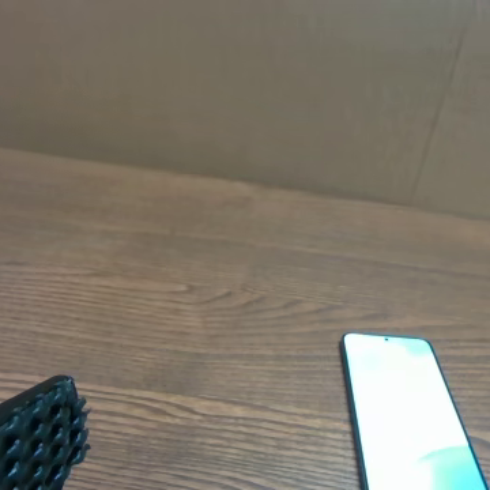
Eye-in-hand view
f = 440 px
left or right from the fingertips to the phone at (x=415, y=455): Right
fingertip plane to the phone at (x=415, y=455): 11.9 centimetres
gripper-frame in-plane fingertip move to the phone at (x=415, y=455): Right by 7.5 centimetres, down by 16.6 centimetres
